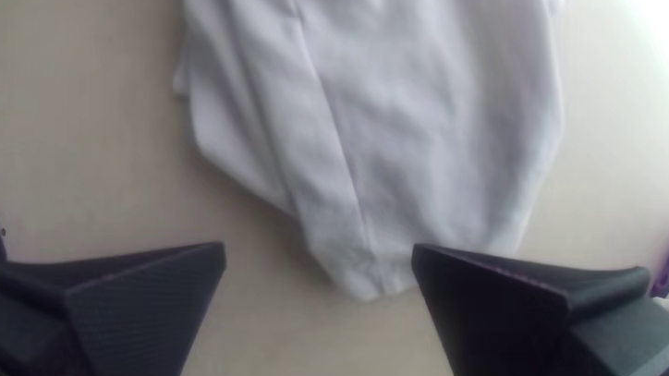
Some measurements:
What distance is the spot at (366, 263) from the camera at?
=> About 5.2 in.
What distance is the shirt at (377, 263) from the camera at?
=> About 5.2 in.
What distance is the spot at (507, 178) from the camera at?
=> About 4.8 in.
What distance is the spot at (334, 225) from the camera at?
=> About 4.9 in.
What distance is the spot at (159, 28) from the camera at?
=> About 5.9 in.
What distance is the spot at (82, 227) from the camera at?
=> About 6.0 in.
